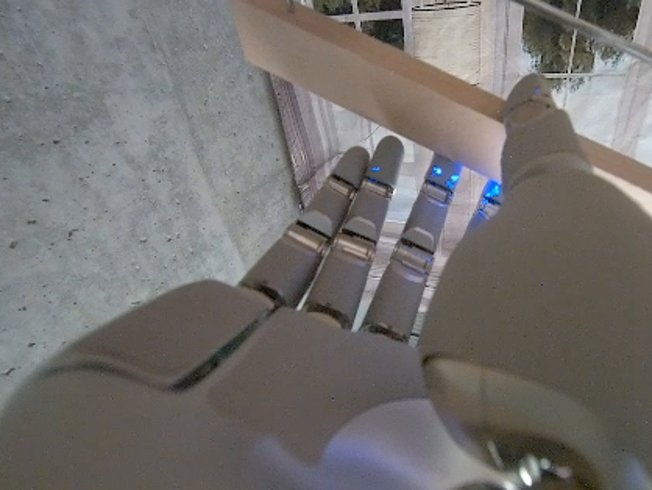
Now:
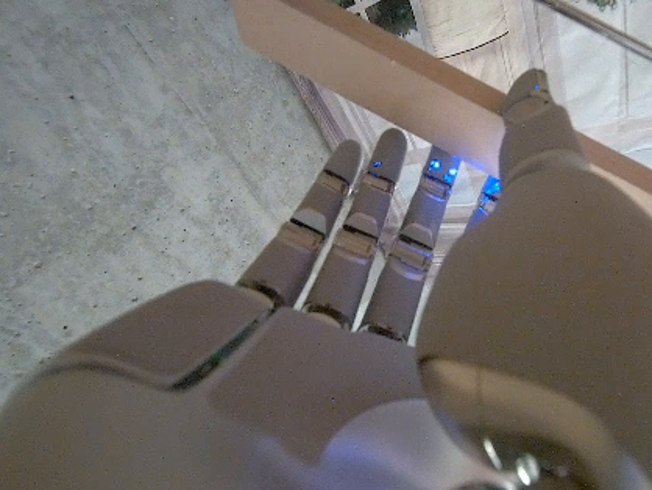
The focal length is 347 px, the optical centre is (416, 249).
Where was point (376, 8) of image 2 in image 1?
[371, 25]
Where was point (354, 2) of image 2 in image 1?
[352, 12]
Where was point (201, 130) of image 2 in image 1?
[161, 70]
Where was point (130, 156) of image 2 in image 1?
[74, 64]
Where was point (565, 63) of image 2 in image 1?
hidden
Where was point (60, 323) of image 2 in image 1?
out of view
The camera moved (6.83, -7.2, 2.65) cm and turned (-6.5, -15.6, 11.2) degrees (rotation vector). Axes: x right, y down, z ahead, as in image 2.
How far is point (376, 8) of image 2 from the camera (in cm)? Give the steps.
Same point in image 1: (371, 25)
Lens distortion: small, but non-square pixels can throw off triangulation
Estimated depth ≈ 53.0 cm
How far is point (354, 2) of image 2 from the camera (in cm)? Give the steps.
Same point in image 1: (352, 12)
Lens distortion: small, but non-square pixels can throw off triangulation
Estimated depth ≈ 53.7 cm
